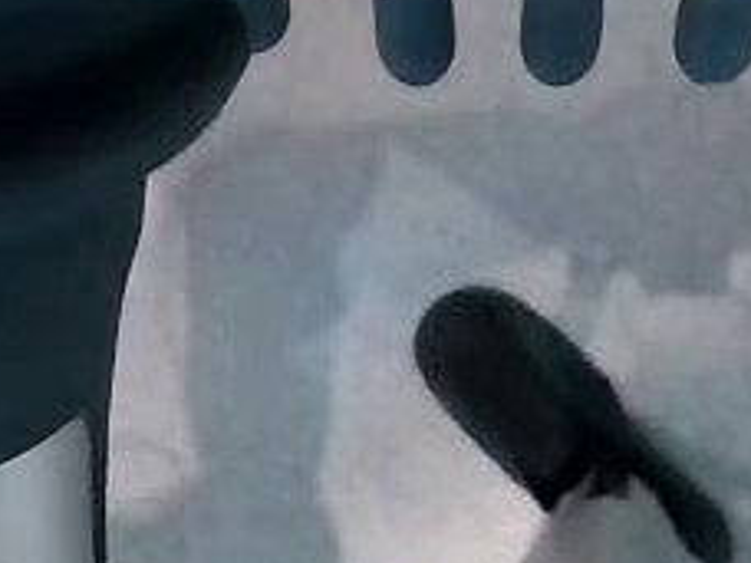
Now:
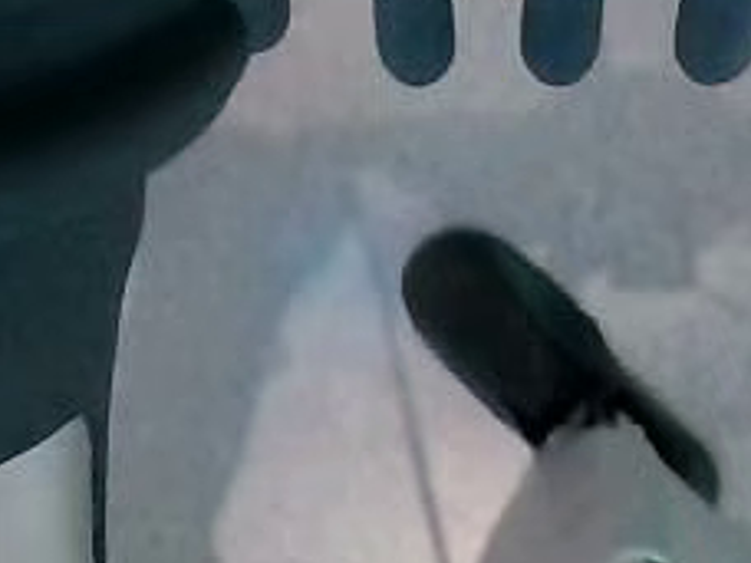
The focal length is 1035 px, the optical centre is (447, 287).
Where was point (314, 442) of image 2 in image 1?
[329, 500]
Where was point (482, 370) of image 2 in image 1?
[494, 430]
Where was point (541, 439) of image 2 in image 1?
[552, 503]
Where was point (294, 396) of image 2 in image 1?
[309, 454]
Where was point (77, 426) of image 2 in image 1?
on the gripper
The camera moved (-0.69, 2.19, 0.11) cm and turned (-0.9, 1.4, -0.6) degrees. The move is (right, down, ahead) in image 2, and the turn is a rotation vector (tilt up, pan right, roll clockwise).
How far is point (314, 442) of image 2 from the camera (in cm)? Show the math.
In image 1: (329, 500)
Lens distortion: small
Corrected for the turn = (329, 500) rotated by (0.9, -1.4, 0.6) degrees = (302, 482)
Shift in y = 482 - 442 = 40 px
Pixels from centre = 482 - 287 = 195 px
Depth = (focal length × move down - pixels from centre × move ahead) / shift = (1035 × 2.19 - 195 × 0.11) / 40 = (2266.65 - 21.45) / 40 = 2245.2 / 40 = 56.1 cm
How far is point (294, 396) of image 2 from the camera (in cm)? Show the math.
In image 1: (309, 454)
Lens distortion: small
Corrected for the turn = (309, 454) rotated by (0.9, -1.4, 0.6) degrees = (282, 436)
Shift in y = 436 - 396 = 40 px
Pixels from centre = 436 - 287 = 149 px
Depth = (focal length × move down - pixels from centre × move ahead) / shift = (1035 × 2.19 - 149 × 0.11) / 40 = (2266.65 - 16.39) / 40 = 2250.26 / 40 = 56.3 cm
